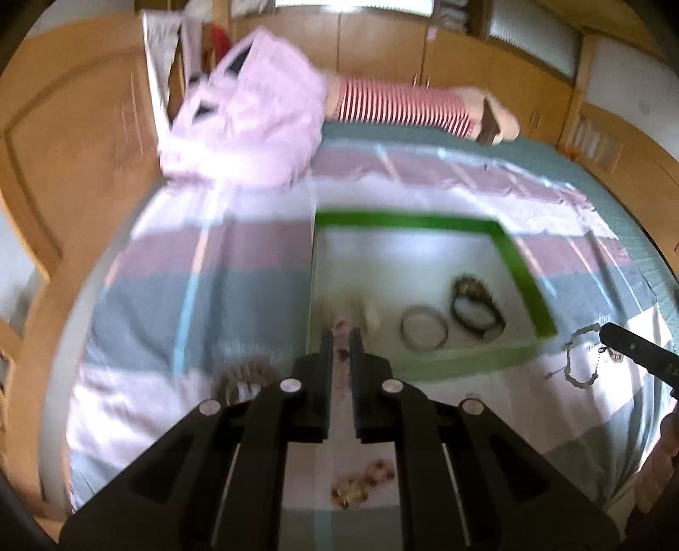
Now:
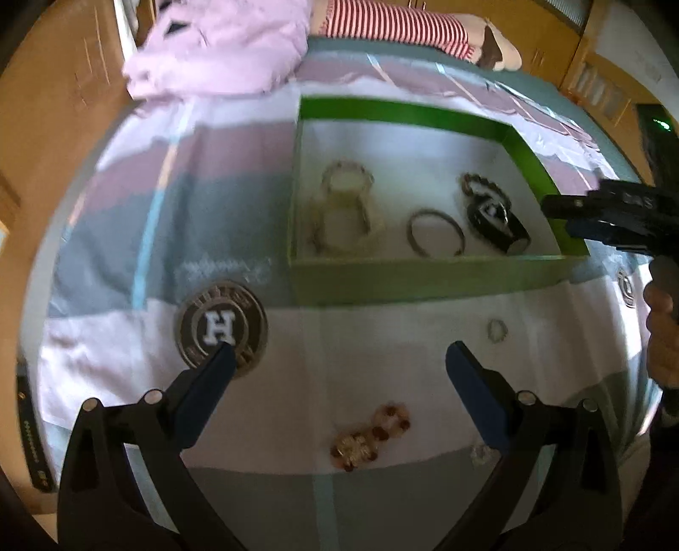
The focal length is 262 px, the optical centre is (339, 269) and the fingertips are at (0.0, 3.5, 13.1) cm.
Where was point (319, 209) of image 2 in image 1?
[329, 308]
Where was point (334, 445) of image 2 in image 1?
[334, 488]
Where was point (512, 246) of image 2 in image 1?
[488, 334]
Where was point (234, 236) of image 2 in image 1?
[261, 324]
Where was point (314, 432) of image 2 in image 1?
[318, 478]
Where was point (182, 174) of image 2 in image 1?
[214, 263]
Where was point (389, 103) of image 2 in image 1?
[394, 214]
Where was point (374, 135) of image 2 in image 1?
[379, 237]
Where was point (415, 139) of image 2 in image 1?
[413, 241]
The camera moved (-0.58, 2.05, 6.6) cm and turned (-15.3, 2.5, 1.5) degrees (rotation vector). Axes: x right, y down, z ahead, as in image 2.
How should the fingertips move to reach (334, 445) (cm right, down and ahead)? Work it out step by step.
Match in image 1: (334, 488)
Lens distortion: too large to triangulate
Depth ≈ 15.8 cm
Right of the camera ≈ -0.4 cm
Down from the camera ≈ 12.8 cm
Offset = (right, down, depth) - fingertips = (-0.4, 12.8, 15.8) - (0.0, 3.5, 13.1) = (-0.4, 9.3, 2.7) cm
Is that point where the fingertips would close? no
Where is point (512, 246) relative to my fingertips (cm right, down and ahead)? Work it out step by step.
Match in image 1: (488, 334)
Lens distortion: too large to triangulate
Depth ≈ 22.8 cm
Right of the camera ≈ 18.0 cm
Down from the camera ≈ -2.5 cm
Offset = (right, down, depth) - fingertips = (18.0, -2.5, 22.8) - (0.0, 3.5, 13.1) = (18.0, -6.0, 9.7) cm
Is that point where the fingertips would close? no
